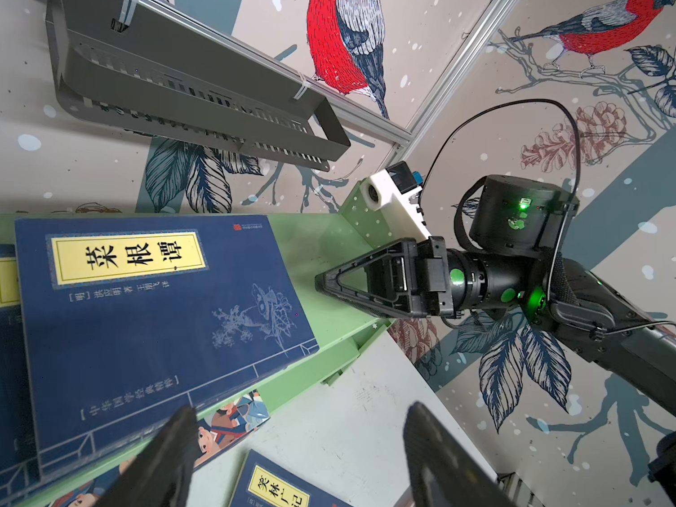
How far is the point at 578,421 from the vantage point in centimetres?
72.0

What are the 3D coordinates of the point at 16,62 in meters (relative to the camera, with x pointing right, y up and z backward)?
(-0.374, 0.208, -0.301)

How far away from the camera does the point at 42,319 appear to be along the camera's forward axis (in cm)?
14.5

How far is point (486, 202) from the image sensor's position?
0.307 meters

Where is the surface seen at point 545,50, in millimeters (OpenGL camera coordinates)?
(439, 410, -701)

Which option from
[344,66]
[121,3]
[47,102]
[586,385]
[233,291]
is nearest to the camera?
[233,291]

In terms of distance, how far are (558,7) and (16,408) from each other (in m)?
0.992

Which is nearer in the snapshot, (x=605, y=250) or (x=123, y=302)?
(x=123, y=302)

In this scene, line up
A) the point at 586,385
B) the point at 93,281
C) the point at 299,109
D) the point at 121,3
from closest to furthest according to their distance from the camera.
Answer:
the point at 93,281, the point at 121,3, the point at 299,109, the point at 586,385

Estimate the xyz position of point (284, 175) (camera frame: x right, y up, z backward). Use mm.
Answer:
(-133, 178, -721)

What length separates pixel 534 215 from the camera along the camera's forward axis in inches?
11.30

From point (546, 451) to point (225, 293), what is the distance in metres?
0.850

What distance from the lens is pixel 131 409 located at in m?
0.155

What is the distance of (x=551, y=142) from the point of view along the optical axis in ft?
2.315

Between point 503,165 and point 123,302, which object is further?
point 503,165

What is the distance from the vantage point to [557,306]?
0.297 metres

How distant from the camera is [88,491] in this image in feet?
0.724

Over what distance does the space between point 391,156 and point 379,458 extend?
71.1cm

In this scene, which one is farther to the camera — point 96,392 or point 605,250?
point 605,250

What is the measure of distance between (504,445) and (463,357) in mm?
202

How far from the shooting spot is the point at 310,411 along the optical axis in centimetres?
57.4

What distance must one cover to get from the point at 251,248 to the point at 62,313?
0.147 meters

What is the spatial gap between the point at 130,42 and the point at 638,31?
2.798 feet
